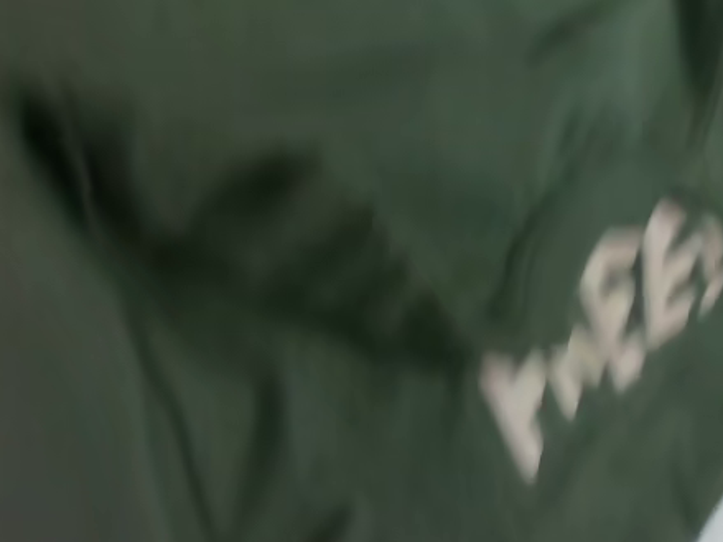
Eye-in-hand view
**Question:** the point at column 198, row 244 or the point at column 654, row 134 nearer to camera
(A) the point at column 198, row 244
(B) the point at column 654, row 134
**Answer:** A

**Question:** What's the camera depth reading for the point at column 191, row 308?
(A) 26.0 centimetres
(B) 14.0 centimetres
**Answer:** A

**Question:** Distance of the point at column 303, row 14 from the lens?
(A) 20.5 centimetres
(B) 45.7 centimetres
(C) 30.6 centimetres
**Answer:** C

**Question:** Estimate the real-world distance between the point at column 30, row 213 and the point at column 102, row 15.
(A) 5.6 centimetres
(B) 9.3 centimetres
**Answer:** A

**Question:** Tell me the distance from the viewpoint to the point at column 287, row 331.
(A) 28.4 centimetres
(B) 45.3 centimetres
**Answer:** A

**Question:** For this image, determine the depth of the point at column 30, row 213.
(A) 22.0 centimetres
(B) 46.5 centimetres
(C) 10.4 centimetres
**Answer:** A

